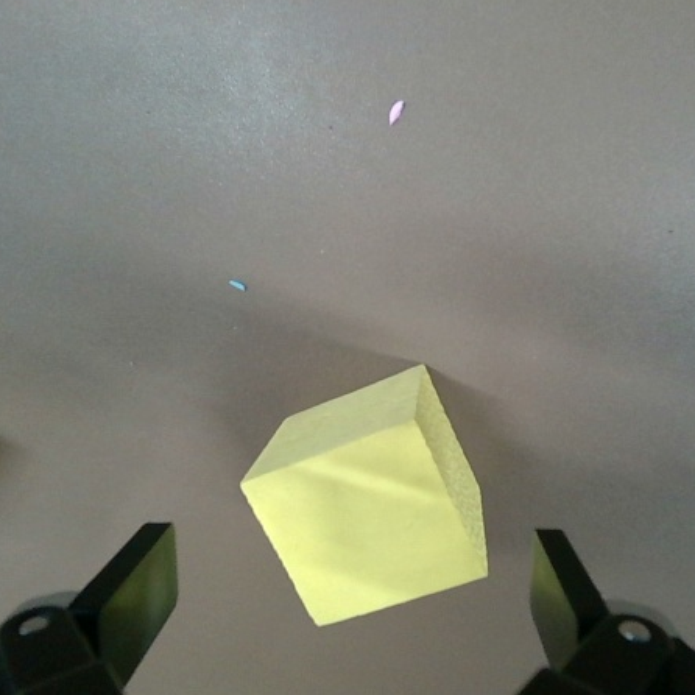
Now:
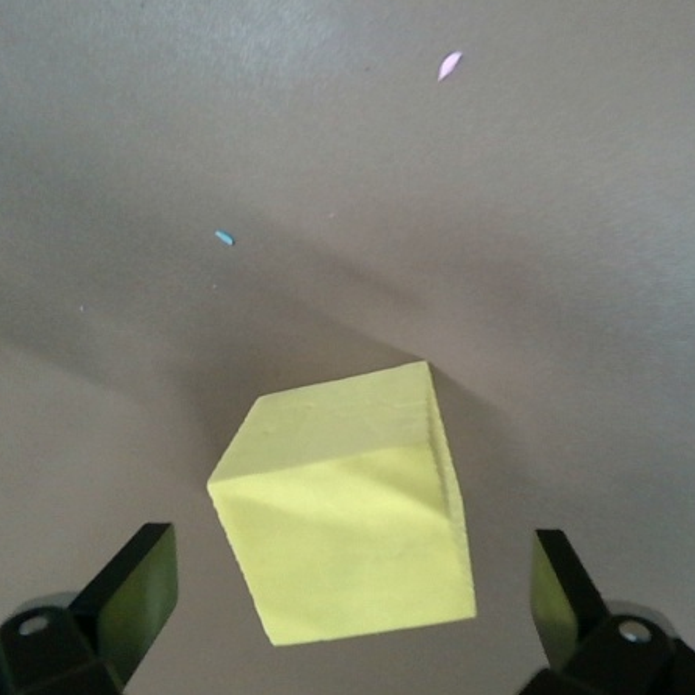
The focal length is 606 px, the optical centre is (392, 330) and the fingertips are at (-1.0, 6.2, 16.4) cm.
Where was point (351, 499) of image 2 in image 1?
[362, 482]
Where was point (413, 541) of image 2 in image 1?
[422, 512]
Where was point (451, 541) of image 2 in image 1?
[454, 508]
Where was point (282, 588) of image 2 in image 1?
[316, 570]
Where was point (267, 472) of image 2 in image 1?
[287, 467]
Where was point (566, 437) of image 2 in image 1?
[565, 416]
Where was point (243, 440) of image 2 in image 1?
[271, 449]
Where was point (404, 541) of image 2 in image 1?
[413, 514]
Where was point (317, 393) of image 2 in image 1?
[332, 405]
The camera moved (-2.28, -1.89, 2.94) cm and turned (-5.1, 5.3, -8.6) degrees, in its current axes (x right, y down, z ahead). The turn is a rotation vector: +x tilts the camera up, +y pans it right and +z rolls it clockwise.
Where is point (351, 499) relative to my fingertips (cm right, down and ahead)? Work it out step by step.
Same point in image 1: (362, 482)
Lens distortion: small
Without the rotation = (362, 482) rotated by (5.1, -5.3, 8.6) degrees = (288, 417)
Shift in y = 417 - 499 = -82 px
Pixels from centre = 417 - 330 = 87 px
Depth = (focal length · move down - pixels from centre · move ahead) / shift = (606 · (-1.89) - 87 · 2.94) / (-82) = (-1145.34 - 255.78) / (-82) = -1401.12 / (-82) = 17.1 cm
Right of the camera = (x - centre x) · depth / focal length = (351 - 392) · 17.1 / 606 = -1.2 cm
Down from the camera = (y - centre y) · depth / focal length = (499 - 330) · 17.1 / 606 = 4.8 cm
From the fingertips = (right, down, depth) - fingertips = (-1.2, 4.8, 17.1) - (-1.0, 6.2, 16.4) = (-0.2, -1.4, 0.7) cm
If I closed now, would that point be between the fingertips? maybe
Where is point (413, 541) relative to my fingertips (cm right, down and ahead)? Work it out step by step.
Same point in image 1: (422, 512)
Lens distortion: small
Without the rotation = (422, 512) rotated by (5.1, -5.3, 8.6) degrees = (343, 453)
Shift in y = 453 - 541 = -88 px
Pixels from centre = 453 - 330 = 123 px
Depth = (focal length · move down - pixels from centre · move ahead) / shift = (606 · (-1.89) - 123 · 2.94) / (-88) = (-1145.34 - 361.62) / (-88) = -1506.96 / (-88) = 17.1 cm
Right of the camera = (x - centre x) · depth / focal length = (413 - 392) · 17.1 / 606 = 0.6 cm
Down from the camera = (y - centre y) · depth / focal length = (541 - 330) · 17.1 / 606 = 6.0 cm
From the fingertips = (right, down, depth) - fingertips = (0.6, 6.0, 17.1) - (-1.0, 6.2, 16.4) = (1.6, -0.2, 0.7) cm
If I closed now, would that point be between the fingertips? maybe
